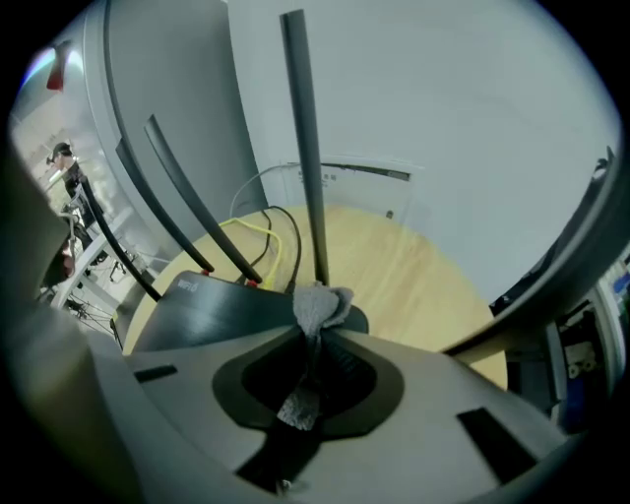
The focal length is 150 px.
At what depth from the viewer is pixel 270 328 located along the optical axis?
0.382 ft

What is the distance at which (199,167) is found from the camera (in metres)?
0.347

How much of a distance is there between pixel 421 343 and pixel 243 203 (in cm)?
66.1

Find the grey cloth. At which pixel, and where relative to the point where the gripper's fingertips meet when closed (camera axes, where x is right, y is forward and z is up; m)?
(317, 307), offset (0.009, -0.007, 0.013)

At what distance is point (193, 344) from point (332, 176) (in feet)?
1.206

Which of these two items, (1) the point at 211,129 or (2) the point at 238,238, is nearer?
(2) the point at 238,238

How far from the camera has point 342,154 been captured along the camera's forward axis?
0.287 metres

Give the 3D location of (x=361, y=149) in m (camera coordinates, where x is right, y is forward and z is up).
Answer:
(0.098, 0.264, 0.208)

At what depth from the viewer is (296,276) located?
20.5 centimetres

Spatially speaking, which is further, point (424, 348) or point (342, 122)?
point (342, 122)

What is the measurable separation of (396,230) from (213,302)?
30.5cm

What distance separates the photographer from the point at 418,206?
0.952ft

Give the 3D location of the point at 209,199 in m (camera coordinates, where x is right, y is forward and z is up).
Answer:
(-0.342, 0.410, 0.165)

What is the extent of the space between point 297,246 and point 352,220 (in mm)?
126

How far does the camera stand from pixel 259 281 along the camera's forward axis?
0.167 meters

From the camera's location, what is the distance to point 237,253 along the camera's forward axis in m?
0.144

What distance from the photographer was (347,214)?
0.310 m

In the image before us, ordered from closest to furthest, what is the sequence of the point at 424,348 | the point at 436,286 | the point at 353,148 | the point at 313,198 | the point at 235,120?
1. the point at 313,198
2. the point at 424,348
3. the point at 436,286
4. the point at 353,148
5. the point at 235,120
